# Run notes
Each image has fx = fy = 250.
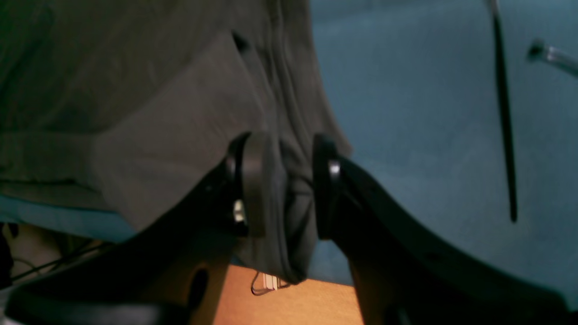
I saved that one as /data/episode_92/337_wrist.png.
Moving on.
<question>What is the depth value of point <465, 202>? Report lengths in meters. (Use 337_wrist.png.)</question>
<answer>0.143 meters</answer>
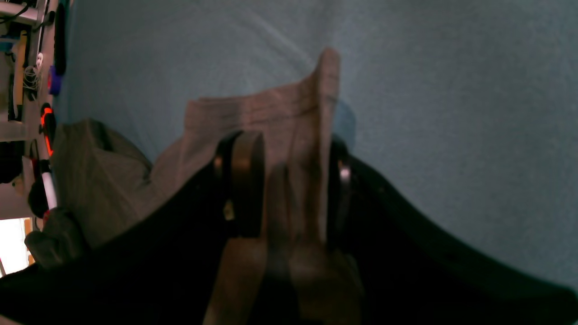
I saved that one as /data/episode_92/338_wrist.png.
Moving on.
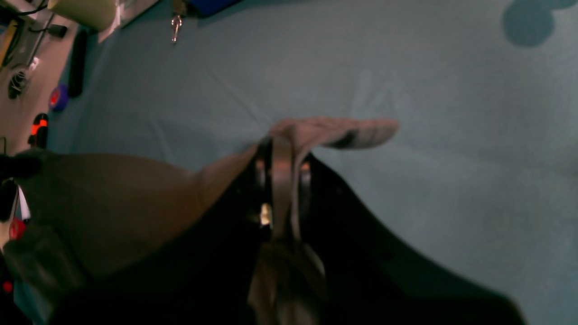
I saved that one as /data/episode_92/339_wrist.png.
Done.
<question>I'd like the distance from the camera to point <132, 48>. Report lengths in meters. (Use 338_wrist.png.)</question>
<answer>0.233 meters</answer>
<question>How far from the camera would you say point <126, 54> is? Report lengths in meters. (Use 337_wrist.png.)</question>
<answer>0.207 meters</answer>
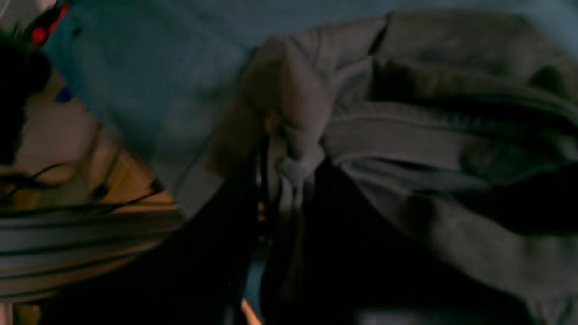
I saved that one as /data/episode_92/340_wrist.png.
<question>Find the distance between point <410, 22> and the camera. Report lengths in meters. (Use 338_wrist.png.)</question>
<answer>0.086 meters</answer>
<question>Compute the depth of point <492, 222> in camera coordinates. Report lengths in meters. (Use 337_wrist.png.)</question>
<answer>0.140 meters</answer>
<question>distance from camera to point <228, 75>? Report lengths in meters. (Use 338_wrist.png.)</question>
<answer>0.152 meters</answer>
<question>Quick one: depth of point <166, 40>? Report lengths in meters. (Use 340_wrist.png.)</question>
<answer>0.296 meters</answer>
